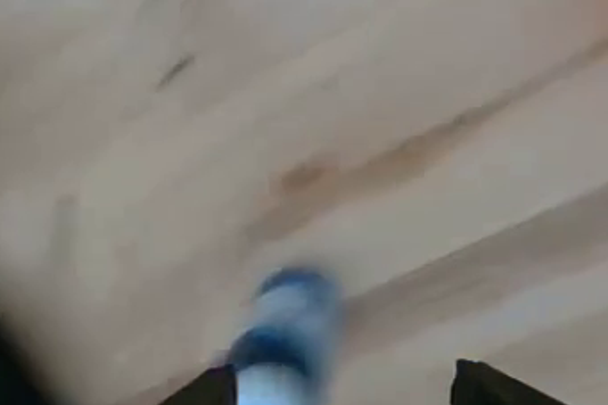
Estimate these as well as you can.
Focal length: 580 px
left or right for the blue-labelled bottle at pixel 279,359 left
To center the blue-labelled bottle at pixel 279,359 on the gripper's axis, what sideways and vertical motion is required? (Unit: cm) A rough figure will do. left: 1; down: 3
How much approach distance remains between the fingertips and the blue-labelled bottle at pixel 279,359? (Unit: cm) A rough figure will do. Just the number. 6
